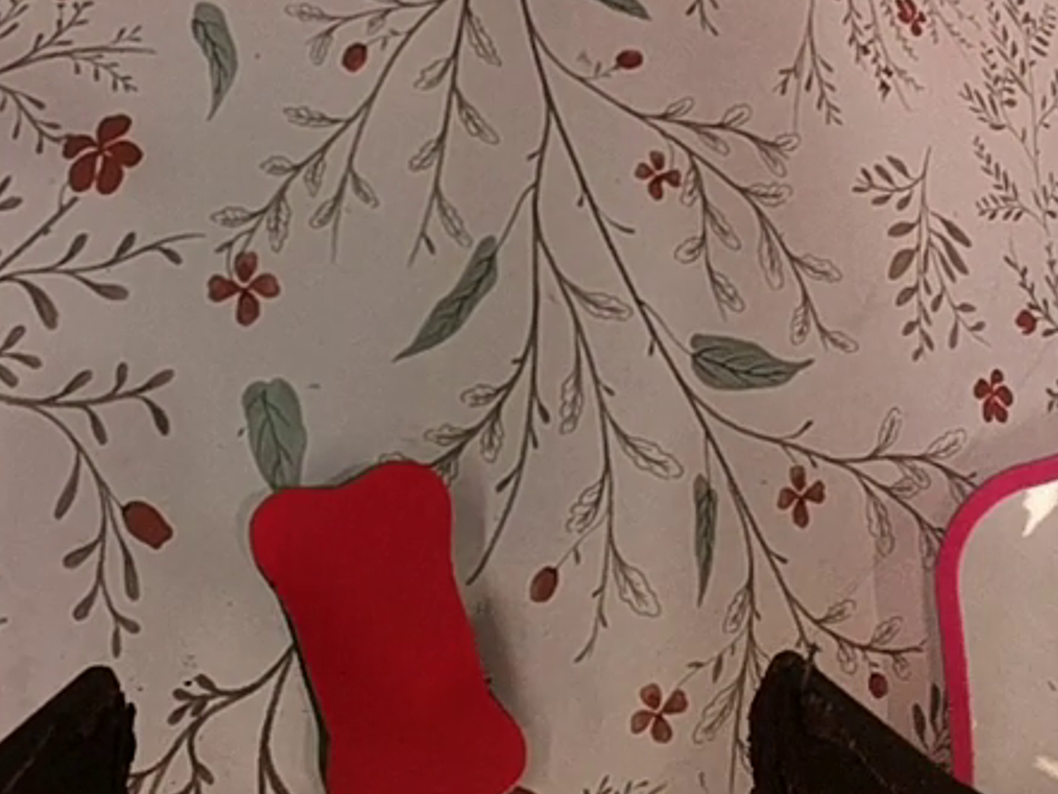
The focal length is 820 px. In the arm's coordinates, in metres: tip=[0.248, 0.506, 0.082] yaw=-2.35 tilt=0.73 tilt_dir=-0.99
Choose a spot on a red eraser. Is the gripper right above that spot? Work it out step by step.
Red eraser: pixel (356, 560)
Where the gripper would land: (391, 651)
Error right in the picture ≈ -0.006 m
Error up in the picture ≈ 0.018 m
Picture right, in the arm's axes = (cos(yaw), sin(yaw)) = (cos(-2.35), sin(-2.35)) = (-0.703, -0.711)
Picture up, in the arm's axes = (-sin(yaw), cos(yaw)) = (0.711, -0.703)
Move = error right × picture right + error up × picture up = -0.006 × (-0.703, -0.711) + 0.018 × (0.711, -0.703) = (0.017, -0.008) m
Target = tip + move = (0.248, 0.506) + (0.017, -0.008) = (0.265, 0.498) m
Length of the move = √(0.017² + (-0.008)²) = 0.019 m
Lined up (within 0.02 m)? 0.019 < 0.02, so yes
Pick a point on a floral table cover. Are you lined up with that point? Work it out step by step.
Floral table cover: pixel (644, 128)
Where the gripper would land: (391, 651)
Error right in the picture ≈ 0.068 m
Error up in the picture ≈ 0.118 m
Picture right, in the arm's axes = (cos(yaw), sin(yaw)) = (cos(-2.35), sin(-2.35)) = (-0.703, -0.711)
Picture up, in the arm's axes = (-sin(yaw), cos(yaw)) = (0.711, -0.703)
Move = error right × picture right + error up × picture up = 0.068 × (-0.703, -0.711) + 0.118 × (0.711, -0.703) = (0.036, -0.131) m
Target = tip + move = (0.248, 0.506) + (0.036, -0.131) = (0.284, 0.375) m
Length of the move = √(0.036² + (-0.131)²) = 0.136 m
Lined up (within 0.02 m)? 0.136 ≥ 0.02, so no
